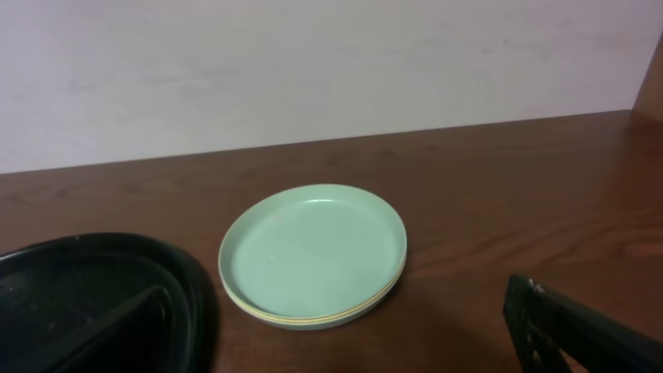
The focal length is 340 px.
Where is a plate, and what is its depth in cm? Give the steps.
Location: (312, 253)
Edges: (219, 256), (404, 256)
Apparent size = 404 - 219 = 185 px
True size ~ 17.7 cm
Distance from the camera = focal length * true size / apparent size = 340 * 17.7 / 185 = 32.5 cm
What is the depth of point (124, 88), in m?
0.553
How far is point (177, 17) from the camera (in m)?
0.496
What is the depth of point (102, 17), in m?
0.496
